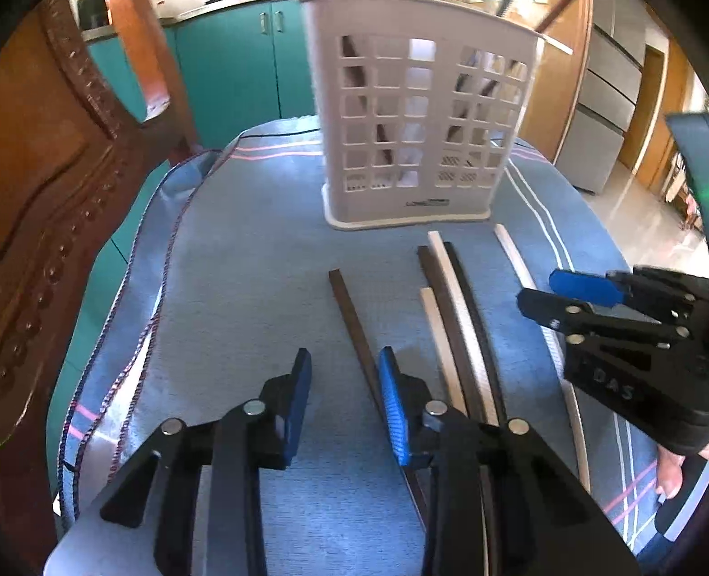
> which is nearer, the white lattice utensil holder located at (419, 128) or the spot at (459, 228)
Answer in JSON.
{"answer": "white lattice utensil holder located at (419, 128)"}
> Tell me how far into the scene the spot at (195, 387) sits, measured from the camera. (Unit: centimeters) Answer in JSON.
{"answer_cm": 11.3}
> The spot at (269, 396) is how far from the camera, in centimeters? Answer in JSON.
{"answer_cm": 8.5}
